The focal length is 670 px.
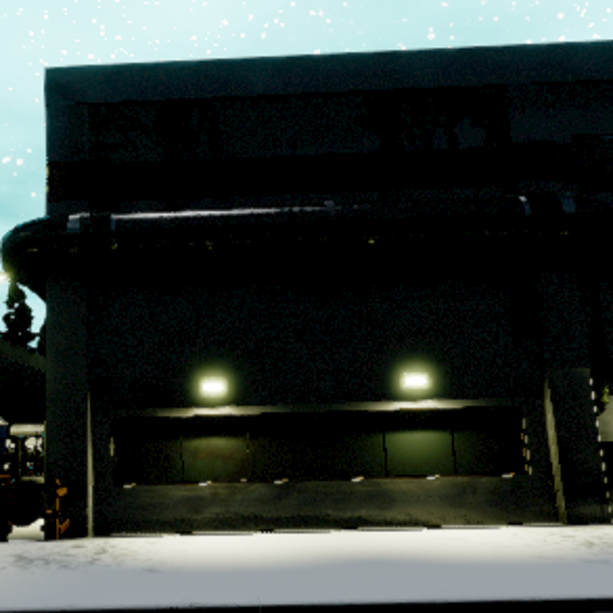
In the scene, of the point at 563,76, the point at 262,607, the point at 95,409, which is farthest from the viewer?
the point at 563,76

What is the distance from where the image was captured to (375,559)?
1119 cm

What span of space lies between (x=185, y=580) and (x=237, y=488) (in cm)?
521

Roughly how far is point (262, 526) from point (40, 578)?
602 centimetres

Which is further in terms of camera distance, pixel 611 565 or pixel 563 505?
pixel 563 505

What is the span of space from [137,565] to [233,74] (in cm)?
1133

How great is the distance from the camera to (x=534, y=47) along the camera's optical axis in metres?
17.5

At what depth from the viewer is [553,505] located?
15.7 meters

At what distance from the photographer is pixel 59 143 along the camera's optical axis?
1508 centimetres

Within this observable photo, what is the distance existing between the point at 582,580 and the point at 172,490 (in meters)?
7.91

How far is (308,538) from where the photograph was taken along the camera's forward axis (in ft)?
43.0

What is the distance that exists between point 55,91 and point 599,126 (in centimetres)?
1299

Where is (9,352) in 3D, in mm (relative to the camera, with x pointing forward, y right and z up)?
(35419, -17042, -2666)

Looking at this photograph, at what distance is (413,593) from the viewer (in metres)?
8.90

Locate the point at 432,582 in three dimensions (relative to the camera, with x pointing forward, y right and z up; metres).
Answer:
(9.67, 1.54, -3.73)

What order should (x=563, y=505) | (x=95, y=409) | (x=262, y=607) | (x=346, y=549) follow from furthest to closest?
(x=563, y=505) → (x=95, y=409) → (x=346, y=549) → (x=262, y=607)

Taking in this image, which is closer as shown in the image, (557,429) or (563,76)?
(557,429)

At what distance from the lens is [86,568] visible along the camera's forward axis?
10.2 m

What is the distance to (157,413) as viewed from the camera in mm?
14644

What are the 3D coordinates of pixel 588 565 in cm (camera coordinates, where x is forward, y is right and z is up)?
(1092, 389, -378)

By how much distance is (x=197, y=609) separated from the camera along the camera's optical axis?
814 cm

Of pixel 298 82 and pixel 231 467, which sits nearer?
pixel 231 467

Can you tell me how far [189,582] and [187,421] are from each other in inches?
226
